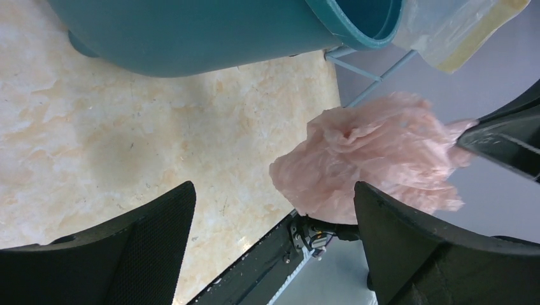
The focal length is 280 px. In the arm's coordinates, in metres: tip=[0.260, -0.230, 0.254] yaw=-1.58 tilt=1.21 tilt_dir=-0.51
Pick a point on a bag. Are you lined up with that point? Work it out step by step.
Bag: pixel (376, 152)
Going straight down, the gripper lands at: (102, 182)
Error right in the image ≈ 0.110 m
Error up in the image ≈ 0.026 m
Image right, in the arm's axes = (cos(yaw), sin(yaw)) = (cos(-1.58), sin(-1.58)) = (-0.009, -1.000)
Image up, in the arm's axes = (-sin(yaw), cos(yaw)) = (1.000, -0.009)
Move = error right · image right + error up · image up = 0.110 · (-0.009, -1.000) + 0.026 · (1.000, -0.009) = (0.025, -0.110) m
Target = tip + move = (0.260, -0.230) + (0.025, -0.110) = (0.285, -0.340) m
Distance to move = √(0.025² + (-0.110)²) = 0.113 m
Lined up (within 0.02 m)? 0.113 ≥ 0.02, so no
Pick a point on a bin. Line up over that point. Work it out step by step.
Bin: pixel (191, 38)
Going straight down, the gripper lands at: (102, 182)
Error right in the image ≈ -0.008 m (measured parallel to the ground, though from here the point appears right of the landing spot)
Error up in the image ≈ 0.105 m
Image right, in the arm's axes = (cos(yaw), sin(yaw)) = (cos(-1.58), sin(-1.58)) = (-0.009, -1.000)
Image up, in the arm's axes = (-sin(yaw), cos(yaw)) = (1.000, -0.009)
Move = error right · image right + error up · image up = -0.008 · (-0.009, -1.000) + 0.105 · (1.000, -0.009) = (0.105, 0.007) m
Target = tip + move = (0.260, -0.230) + (0.105, 0.007) = (0.365, -0.223) m
Distance to move = √(0.105² + 0.007²) = 0.105 m
Lined up before the move (within 0.02 m)? 0.105 ≥ 0.02, so no
